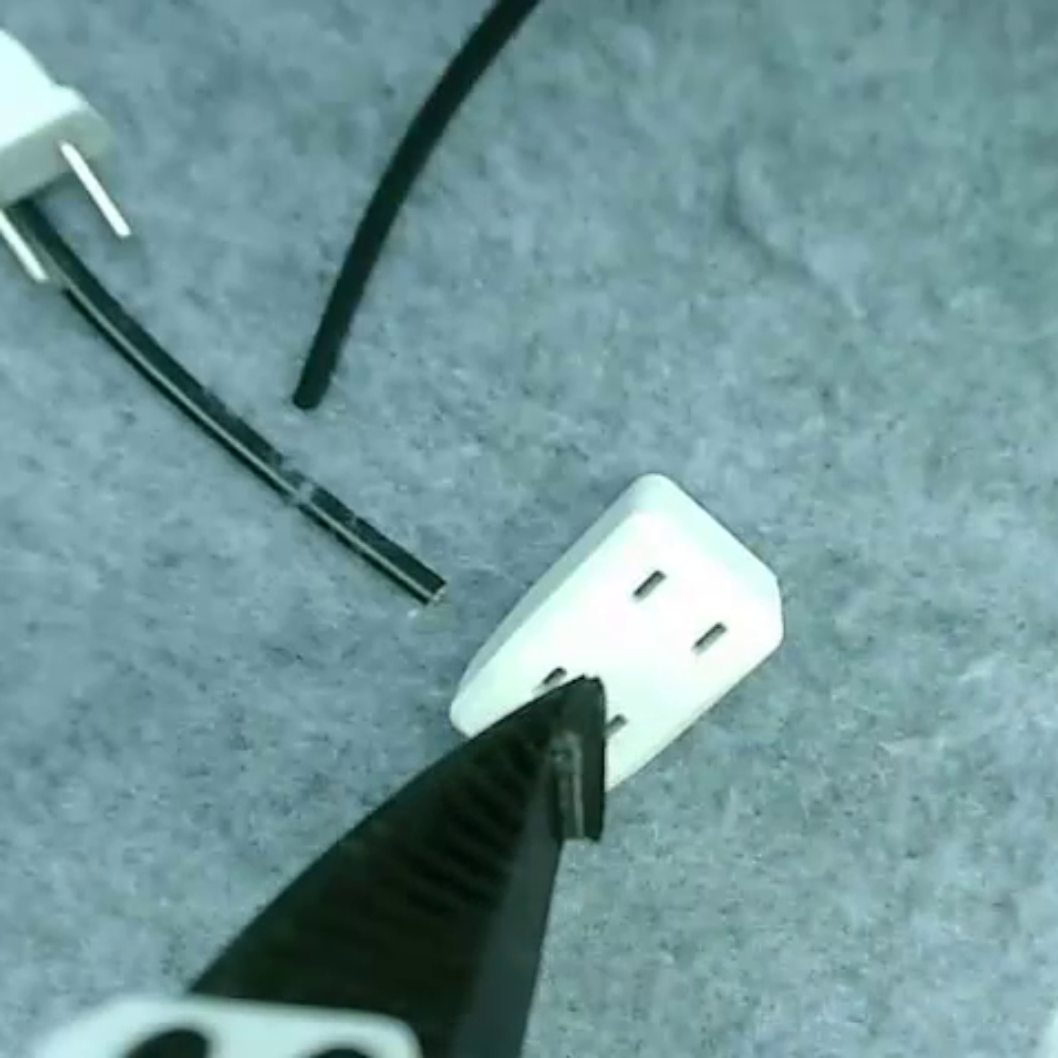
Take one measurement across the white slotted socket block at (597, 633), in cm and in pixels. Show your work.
Physical size ~ 3.2 cm
Edges: (541, 579), (689, 722)
Size in the image = sqrt((689 - 541)**2 + (722 - 579)**2) = 206 px
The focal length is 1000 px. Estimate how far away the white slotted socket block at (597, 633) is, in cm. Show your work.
Distance = focal length * physical size / size in the image = 1000 * 3.2 / 206 = 15.5 cm
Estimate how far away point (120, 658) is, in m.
0.171
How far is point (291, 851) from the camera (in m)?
0.184
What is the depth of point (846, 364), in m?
0.151
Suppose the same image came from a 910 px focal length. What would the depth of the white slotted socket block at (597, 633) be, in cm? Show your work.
Distance = focal length * physical size / size in the image = 910 * 3.2 / 206 = 14.1 cm
